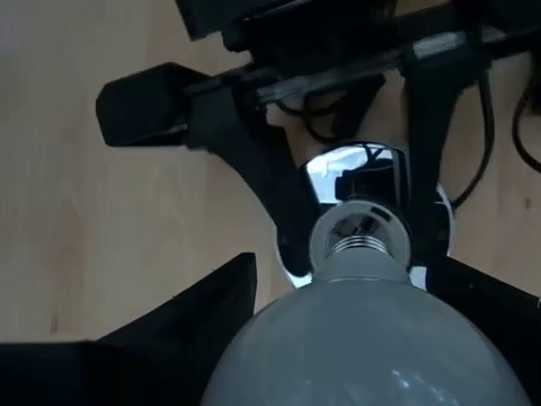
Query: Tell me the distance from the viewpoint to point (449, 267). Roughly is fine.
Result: 4 in.
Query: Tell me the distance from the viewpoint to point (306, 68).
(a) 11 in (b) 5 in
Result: b
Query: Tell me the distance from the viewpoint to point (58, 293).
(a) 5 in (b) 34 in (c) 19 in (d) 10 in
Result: d
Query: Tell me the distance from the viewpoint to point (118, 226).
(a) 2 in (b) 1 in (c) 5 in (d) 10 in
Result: d
